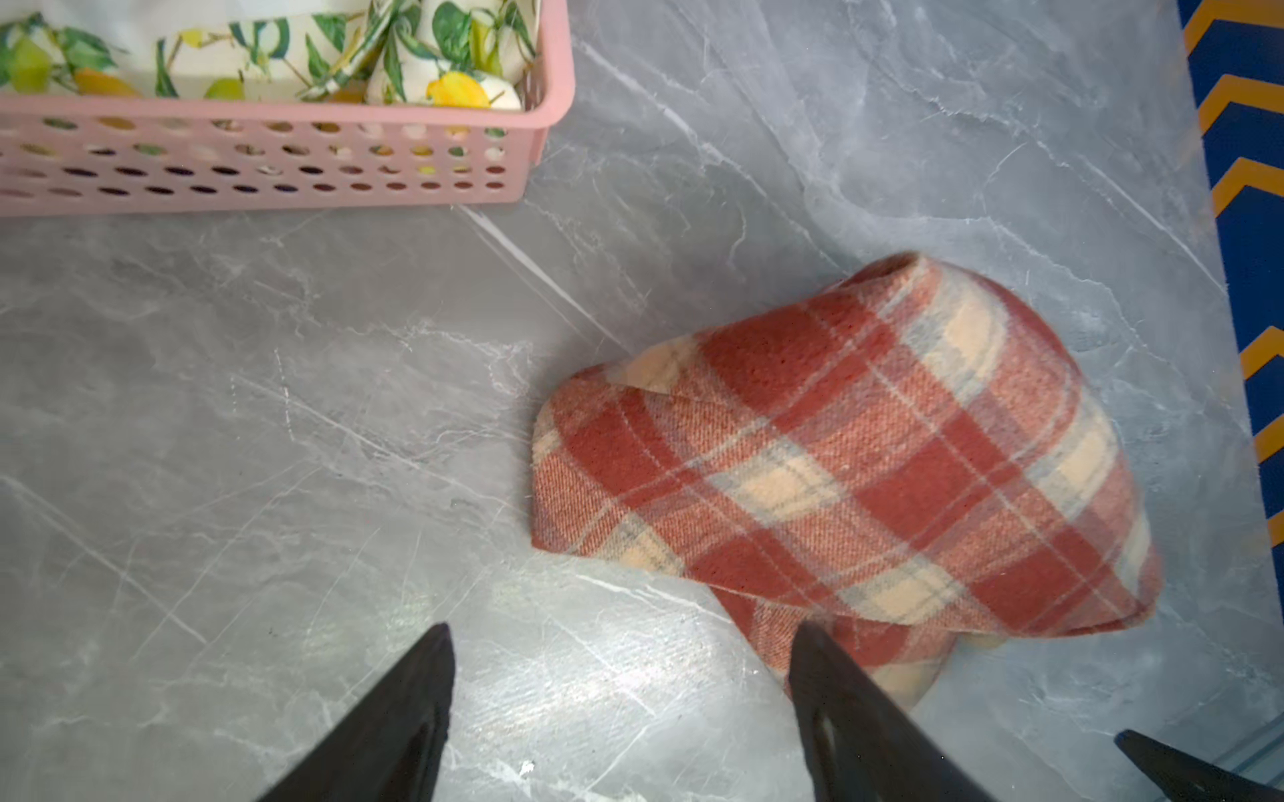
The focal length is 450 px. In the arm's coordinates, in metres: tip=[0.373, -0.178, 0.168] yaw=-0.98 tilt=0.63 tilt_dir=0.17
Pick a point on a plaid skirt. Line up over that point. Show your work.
Plaid skirt: at (854, 458)
Spot straight below the gripper: (542, 530)
Gap right in the picture ≈ 0.110 m
Gap up in the picture ≈ 0.035 m
Picture right, in the arm's axes = (cos(yaw), sin(yaw)) = (cos(-0.98), sin(-0.98)) = (0.557, -0.830)
Picture up, in the arm's axes = (-sin(yaw), cos(yaw)) = (0.830, 0.557)
Move = gap right × picture right + gap up × picture up = 0.110 × (0.557, -0.830) + 0.035 × (0.830, 0.557) = (0.090, -0.072) m
Target = tip + move = (0.373, -0.178) + (0.090, -0.072) = (0.463, -0.250) m
Distance to move = √(0.090² + (-0.072)²) = 0.115 m
Lined up before the move (within 0.02 m)? 0.115 ≥ 0.02, so no
